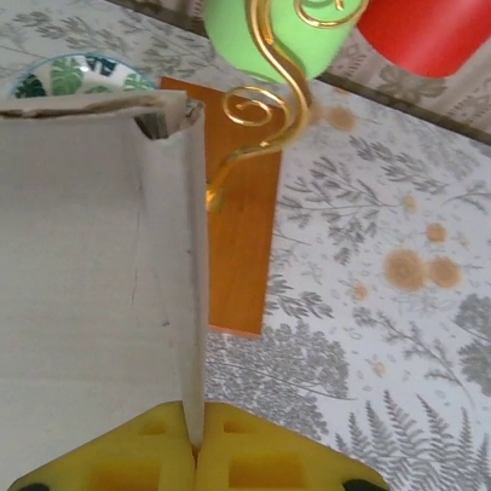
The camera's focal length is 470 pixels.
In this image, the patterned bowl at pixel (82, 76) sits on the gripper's left.
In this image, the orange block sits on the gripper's right.
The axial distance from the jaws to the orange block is 28.4 centimetres.
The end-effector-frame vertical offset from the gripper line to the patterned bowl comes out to 3.7 centimetres up.
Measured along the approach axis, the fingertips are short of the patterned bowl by 33.0 centimetres.
